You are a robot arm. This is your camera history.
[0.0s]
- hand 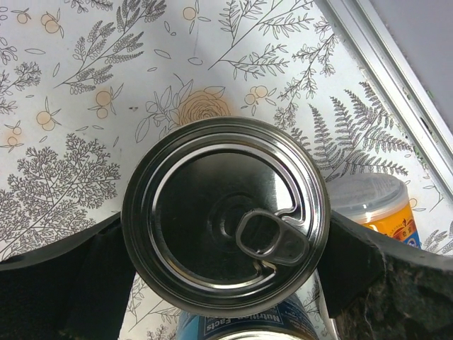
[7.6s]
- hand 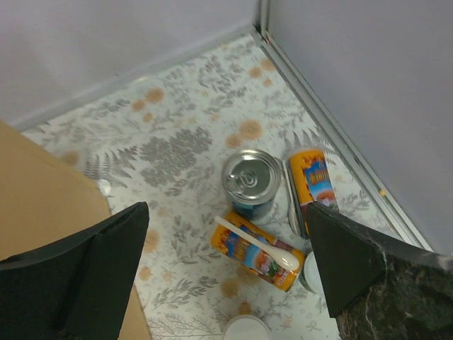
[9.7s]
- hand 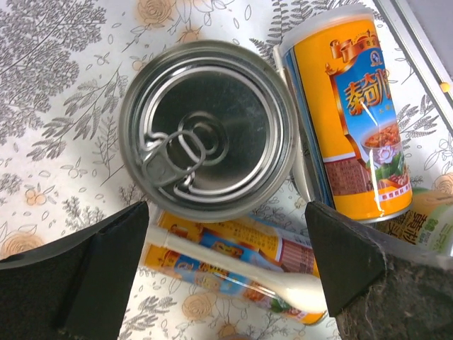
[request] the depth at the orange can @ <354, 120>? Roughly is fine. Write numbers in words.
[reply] Seven inches
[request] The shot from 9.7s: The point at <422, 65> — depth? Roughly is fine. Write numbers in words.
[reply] Ten inches
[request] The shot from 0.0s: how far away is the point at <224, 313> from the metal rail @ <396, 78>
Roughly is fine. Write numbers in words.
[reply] Ten inches
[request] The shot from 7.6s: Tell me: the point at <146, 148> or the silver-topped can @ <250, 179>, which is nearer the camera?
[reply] The silver-topped can @ <250, 179>
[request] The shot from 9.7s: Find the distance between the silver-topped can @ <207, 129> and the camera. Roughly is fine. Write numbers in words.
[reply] Five inches
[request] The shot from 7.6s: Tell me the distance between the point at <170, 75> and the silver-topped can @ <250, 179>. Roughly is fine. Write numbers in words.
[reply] Fourteen inches
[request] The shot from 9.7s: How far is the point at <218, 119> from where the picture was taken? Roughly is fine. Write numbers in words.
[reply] Five inches
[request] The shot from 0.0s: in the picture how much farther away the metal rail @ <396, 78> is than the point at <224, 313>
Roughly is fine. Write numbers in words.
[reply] Five inches
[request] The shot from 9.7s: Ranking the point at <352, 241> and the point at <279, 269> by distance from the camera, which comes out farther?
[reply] The point at <279, 269>
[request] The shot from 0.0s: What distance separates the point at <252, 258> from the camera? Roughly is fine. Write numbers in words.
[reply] Four inches
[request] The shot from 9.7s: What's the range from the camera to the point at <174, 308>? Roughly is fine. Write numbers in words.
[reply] Ten inches
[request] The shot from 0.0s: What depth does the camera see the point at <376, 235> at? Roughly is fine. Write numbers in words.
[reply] Four inches
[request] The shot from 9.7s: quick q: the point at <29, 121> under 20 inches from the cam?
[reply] Yes
